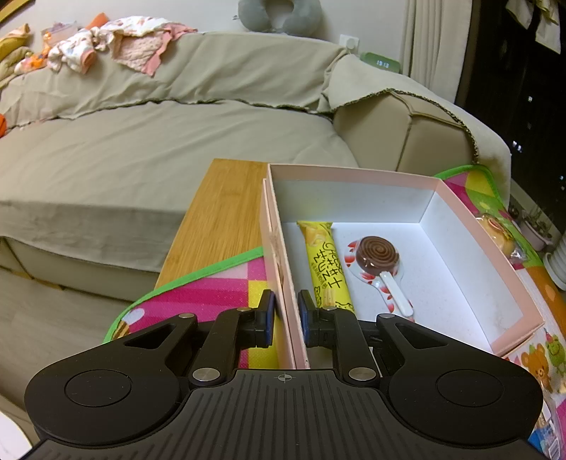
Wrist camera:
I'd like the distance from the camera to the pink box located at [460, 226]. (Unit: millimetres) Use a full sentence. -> The pink box located at [460, 226] lies at roughly 219 mm from the camera.
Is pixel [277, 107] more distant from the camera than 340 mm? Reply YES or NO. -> YES.
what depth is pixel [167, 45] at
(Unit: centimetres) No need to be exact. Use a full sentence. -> In this image, the depth of pixel [167, 45] is roughly 68 cm.
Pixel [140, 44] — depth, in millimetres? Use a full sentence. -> Along the camera's viewing axis, pixel [140, 44] is 647 mm out.
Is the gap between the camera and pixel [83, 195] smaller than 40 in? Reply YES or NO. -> YES.
